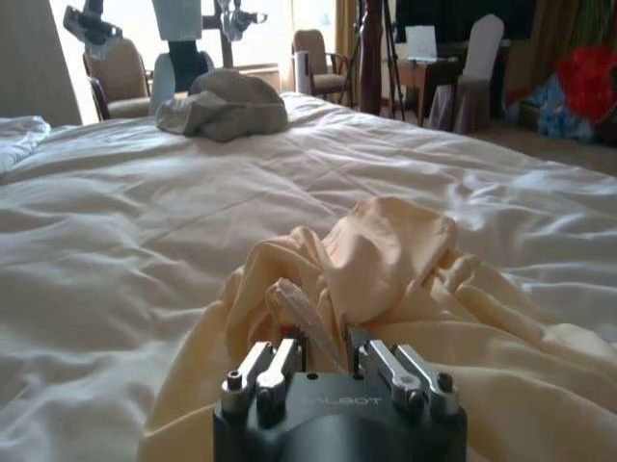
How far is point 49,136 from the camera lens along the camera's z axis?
98.8cm

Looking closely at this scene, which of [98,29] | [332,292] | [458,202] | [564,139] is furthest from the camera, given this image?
[564,139]

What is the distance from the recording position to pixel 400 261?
31.1 centimetres

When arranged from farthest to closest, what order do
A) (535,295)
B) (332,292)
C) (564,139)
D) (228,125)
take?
(564,139)
(228,125)
(535,295)
(332,292)

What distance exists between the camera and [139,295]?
0.371m

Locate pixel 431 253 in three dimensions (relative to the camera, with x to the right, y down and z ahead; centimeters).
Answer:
(13.0, 1.7, 34.3)

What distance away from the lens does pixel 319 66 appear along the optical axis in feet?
13.906

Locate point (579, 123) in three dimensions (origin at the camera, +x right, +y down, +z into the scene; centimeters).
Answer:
(261.8, -80.7, 305.8)

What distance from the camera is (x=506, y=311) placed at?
267 millimetres

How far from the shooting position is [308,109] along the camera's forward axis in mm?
1181

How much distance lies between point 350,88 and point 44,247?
3833 mm

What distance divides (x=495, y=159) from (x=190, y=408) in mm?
697

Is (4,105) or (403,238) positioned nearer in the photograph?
(403,238)

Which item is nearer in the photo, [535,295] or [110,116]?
[535,295]

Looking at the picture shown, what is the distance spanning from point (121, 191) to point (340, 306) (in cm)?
53.4

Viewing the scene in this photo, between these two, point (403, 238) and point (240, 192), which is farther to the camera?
point (240, 192)

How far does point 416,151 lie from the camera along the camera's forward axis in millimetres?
716

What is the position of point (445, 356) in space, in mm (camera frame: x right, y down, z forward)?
(104, 73, 244)

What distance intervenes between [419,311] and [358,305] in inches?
2.22

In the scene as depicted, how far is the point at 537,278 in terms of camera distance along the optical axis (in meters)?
0.365

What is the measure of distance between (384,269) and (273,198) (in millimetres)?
295

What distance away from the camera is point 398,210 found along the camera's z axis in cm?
41.3

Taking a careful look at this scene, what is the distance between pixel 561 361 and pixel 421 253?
5.73 inches
